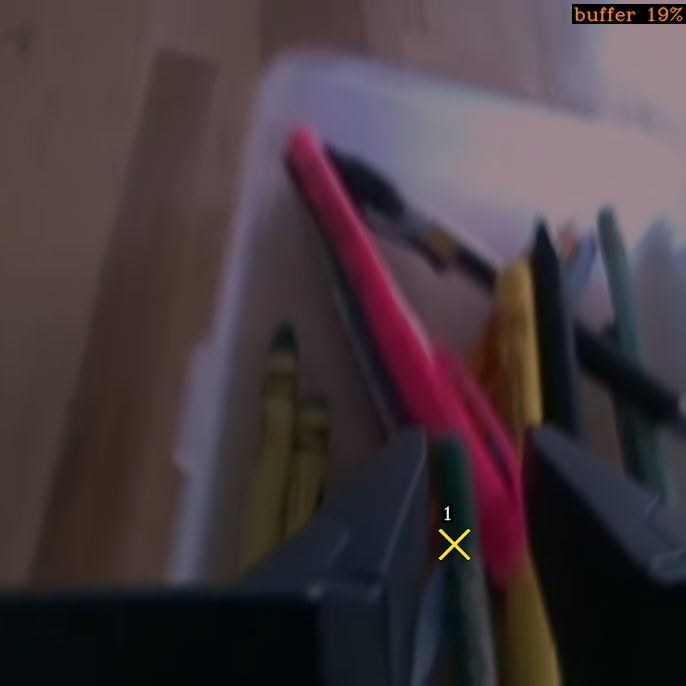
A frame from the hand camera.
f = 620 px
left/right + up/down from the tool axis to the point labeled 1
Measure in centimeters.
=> left 0.1cm, down 2.5cm
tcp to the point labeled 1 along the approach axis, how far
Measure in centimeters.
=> about 0.7cm
